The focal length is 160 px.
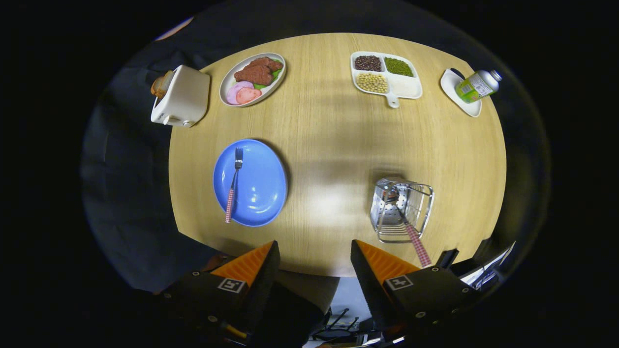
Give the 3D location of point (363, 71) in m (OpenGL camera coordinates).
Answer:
(0.115, 0.261, -0.269)

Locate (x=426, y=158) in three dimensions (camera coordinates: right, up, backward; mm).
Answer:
(233, 40, -260)

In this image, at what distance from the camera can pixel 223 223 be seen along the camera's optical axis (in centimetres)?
40.2

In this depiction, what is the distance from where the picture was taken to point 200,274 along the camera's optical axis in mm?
64

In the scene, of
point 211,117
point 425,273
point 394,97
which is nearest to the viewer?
point 425,273

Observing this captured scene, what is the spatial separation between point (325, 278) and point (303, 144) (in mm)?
399

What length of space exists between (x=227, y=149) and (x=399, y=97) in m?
0.40

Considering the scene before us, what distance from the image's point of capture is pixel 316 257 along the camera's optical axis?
33.3 cm

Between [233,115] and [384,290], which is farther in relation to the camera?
[233,115]

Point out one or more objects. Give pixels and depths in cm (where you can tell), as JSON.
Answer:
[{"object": "round wooden desk", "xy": [334, 144], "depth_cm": 30.8}, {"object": "small white dish", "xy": [454, 89]}, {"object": "blue plate", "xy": [263, 192], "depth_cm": 34.4}, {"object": "fork", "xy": [233, 185], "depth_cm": 35.1}, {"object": "toaster", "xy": [180, 98]}, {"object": "bottle", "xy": [478, 85]}]

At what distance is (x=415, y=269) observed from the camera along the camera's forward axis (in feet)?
0.23

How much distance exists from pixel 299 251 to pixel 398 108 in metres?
0.43

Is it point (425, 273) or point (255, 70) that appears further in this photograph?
point (255, 70)

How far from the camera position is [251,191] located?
354 millimetres

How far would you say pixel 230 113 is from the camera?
370 mm

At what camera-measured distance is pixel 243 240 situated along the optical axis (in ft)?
1.27

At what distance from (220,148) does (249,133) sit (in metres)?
0.10

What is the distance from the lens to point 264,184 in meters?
0.34
